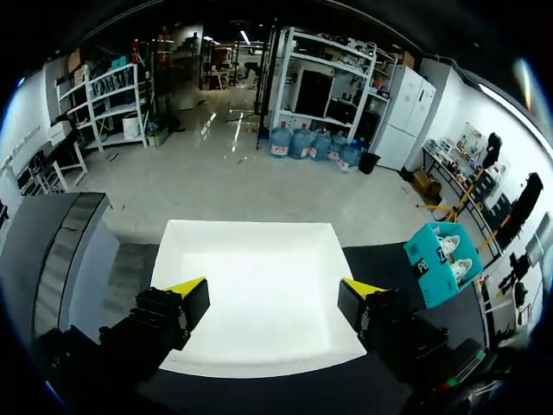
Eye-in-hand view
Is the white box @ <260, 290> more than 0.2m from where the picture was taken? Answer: Yes.
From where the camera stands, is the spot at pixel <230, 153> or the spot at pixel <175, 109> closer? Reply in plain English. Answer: Between the spot at pixel <230, 153> and the spot at pixel <175, 109>, the one closer to the camera is the spot at pixel <230, 153>.
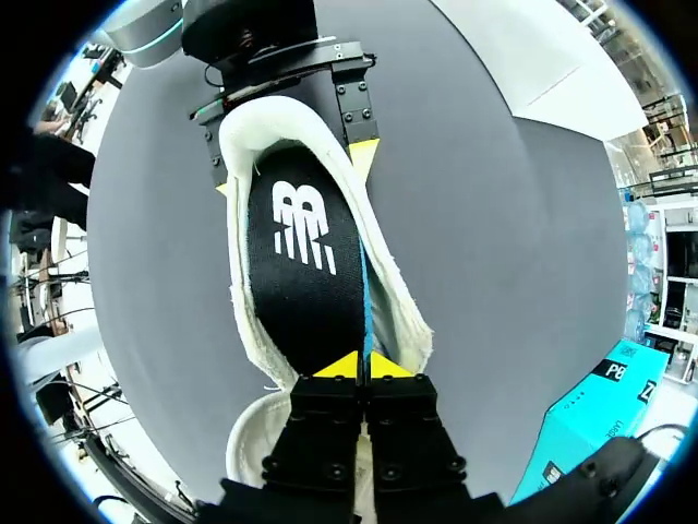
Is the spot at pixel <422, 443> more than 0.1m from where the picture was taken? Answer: No.
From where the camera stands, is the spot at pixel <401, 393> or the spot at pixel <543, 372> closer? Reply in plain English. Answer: Between the spot at pixel <401, 393> and the spot at pixel <543, 372>, the one closer to the camera is the spot at pixel <401, 393>.
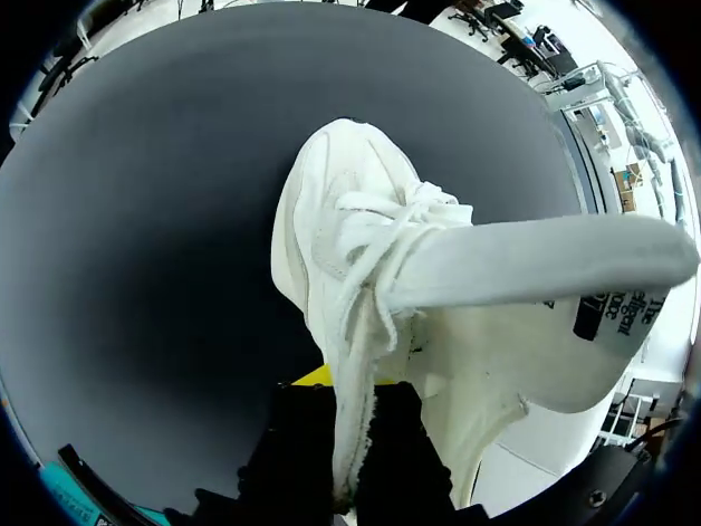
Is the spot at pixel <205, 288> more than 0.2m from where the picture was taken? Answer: No.
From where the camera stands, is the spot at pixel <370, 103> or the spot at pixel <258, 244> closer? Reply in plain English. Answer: Between the spot at pixel <370, 103> and the spot at pixel <258, 244>, the one closer to the camera is the spot at pixel <258, 244>.
